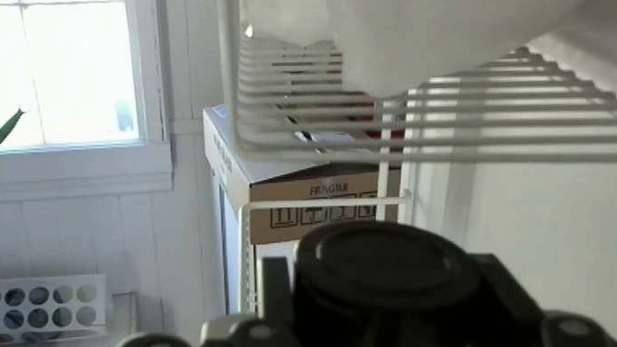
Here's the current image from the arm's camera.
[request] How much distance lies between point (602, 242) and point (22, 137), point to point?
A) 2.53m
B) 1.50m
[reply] B
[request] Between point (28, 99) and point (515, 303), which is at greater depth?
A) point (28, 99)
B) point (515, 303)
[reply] A
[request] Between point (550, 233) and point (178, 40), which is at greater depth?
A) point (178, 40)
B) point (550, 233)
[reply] A
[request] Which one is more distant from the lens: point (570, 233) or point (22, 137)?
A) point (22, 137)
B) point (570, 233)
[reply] A
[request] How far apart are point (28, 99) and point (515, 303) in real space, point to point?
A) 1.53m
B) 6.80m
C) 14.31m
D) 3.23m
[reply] A
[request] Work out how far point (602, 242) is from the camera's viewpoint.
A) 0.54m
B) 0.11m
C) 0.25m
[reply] C
